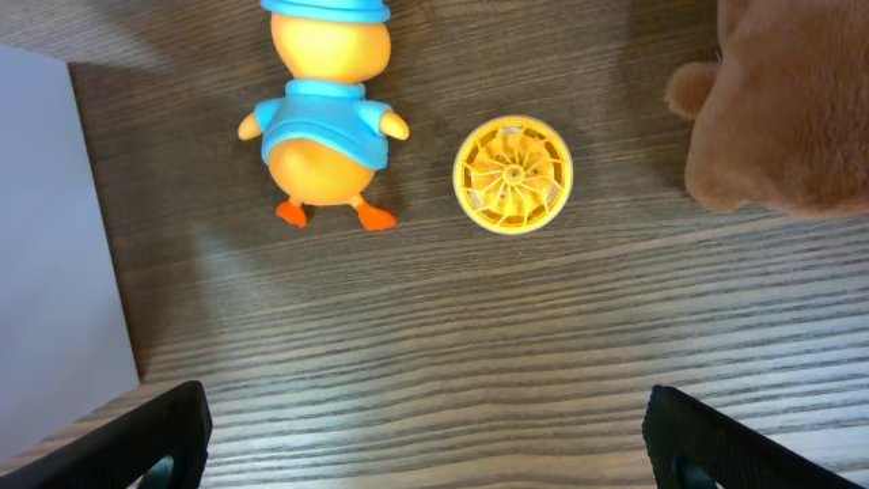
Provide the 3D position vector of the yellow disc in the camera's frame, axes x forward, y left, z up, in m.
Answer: (0.191, -0.036, 0.034)
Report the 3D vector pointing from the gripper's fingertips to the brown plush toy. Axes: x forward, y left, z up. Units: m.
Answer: (0.049, -0.115, 0.081)
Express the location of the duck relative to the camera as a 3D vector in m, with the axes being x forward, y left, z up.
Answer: (0.181, 0.044, 0.047)
